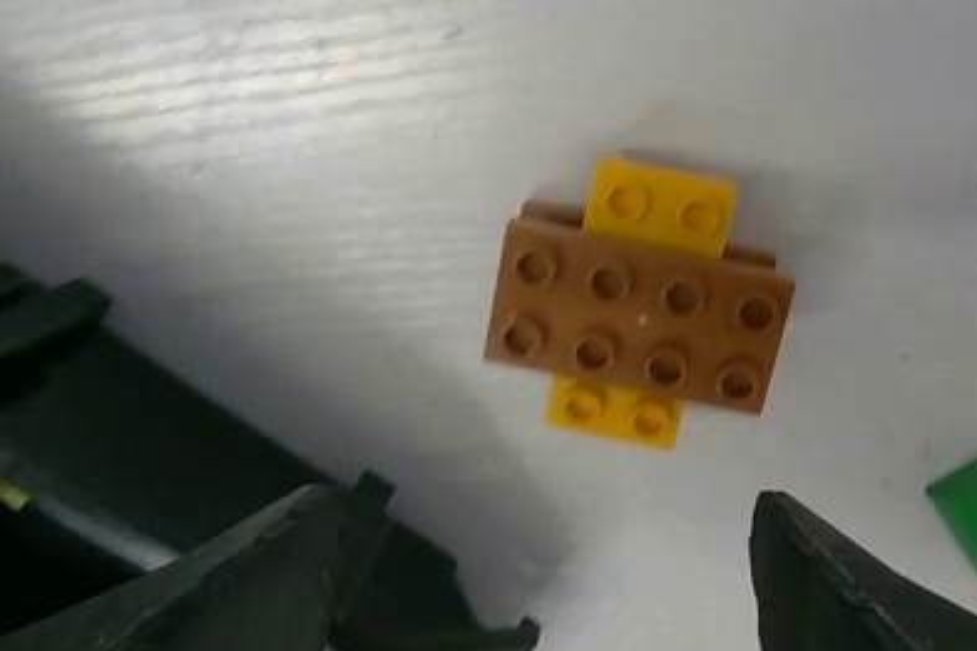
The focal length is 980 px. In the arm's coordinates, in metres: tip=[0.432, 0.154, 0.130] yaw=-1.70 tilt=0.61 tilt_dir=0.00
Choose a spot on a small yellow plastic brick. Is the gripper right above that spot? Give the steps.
Small yellow plastic brick: at (652, 204)
Going straight down, the gripper lands at: (585, 389)
Offset right in the picture ≈ 0.014 m
Offset up in the picture ≈ 0.039 m
Picture right, in the arm's axes = (cos(yaw), sin(yaw)) = (cos(-1.70), sin(-1.70)) = (-0.129, -0.992)
Picture up, in the arm's axes = (-sin(yaw), cos(yaw)) = (0.992, -0.129)
Move = offset right · picture right + offset up · picture up = 0.014 · (-0.129, -0.992) + 0.039 · (0.992, -0.129) = (0.037, -0.019) m
Target = tip + move = (0.432, 0.154) + (0.037, -0.019) = (0.469, 0.135) m
Distance to move = √(0.037² + (-0.019)²) = 0.042 m
Lined up (within 0.02 m)? 0.042 ≥ 0.02, so no
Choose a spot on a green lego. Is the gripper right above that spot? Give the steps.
Green lego: at (973, 508)
Going straight down, the gripper lands at: (585, 389)
Offset right in the picture ≈ 0.096 m
Offset up in the picture ≈ -0.037 m
Picture right, in the arm's axes = (cos(yaw), sin(yaw)) = (cos(-1.70), sin(-1.70)) = (-0.129, -0.992)
Picture up, in the arm's axes = (-sin(yaw), cos(yaw)) = (0.992, -0.129)
Move = offset right · picture right + offset up · picture up = 0.096 · (-0.129, -0.992) + (-0.037) · (0.992, -0.129) = (-0.049, -0.090) m
Target = tip + move = (0.432, 0.154) + (-0.049, -0.090) = (0.383, 0.064) m
Distance to move = √((-0.049)² + (-0.090)²) = 0.102 m
Lined up (within 0.02 m)? 0.102 ≥ 0.02, so no
